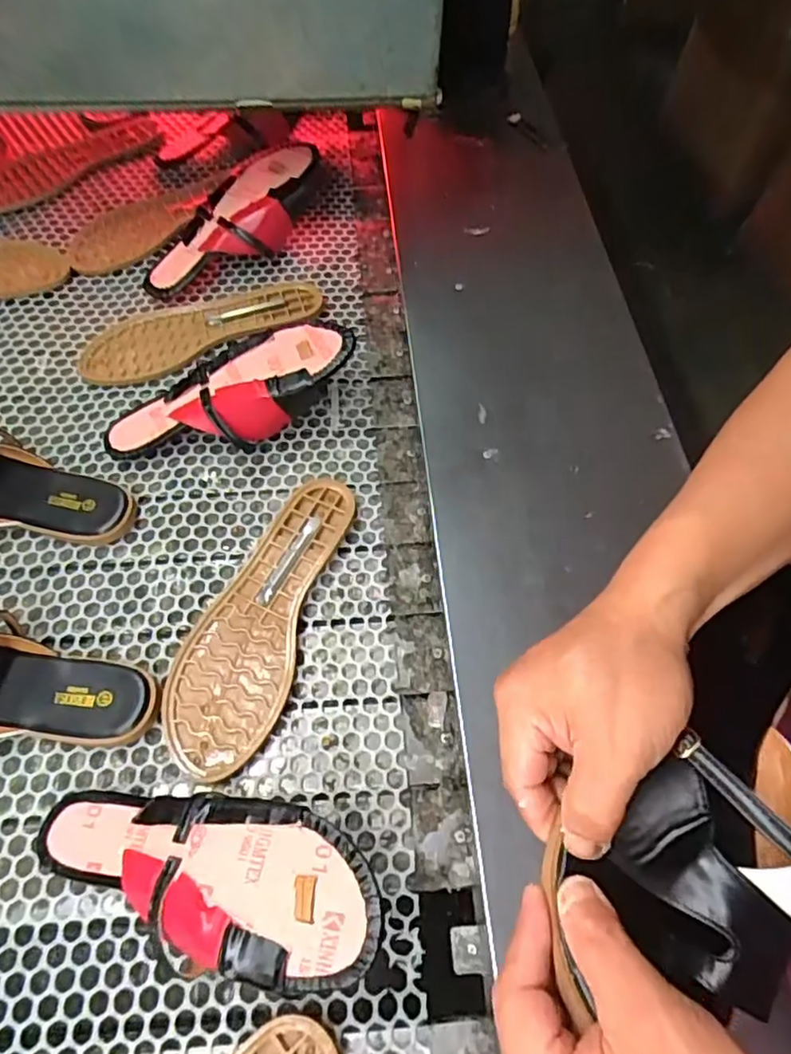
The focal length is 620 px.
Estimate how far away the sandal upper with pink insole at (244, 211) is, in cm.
70.6
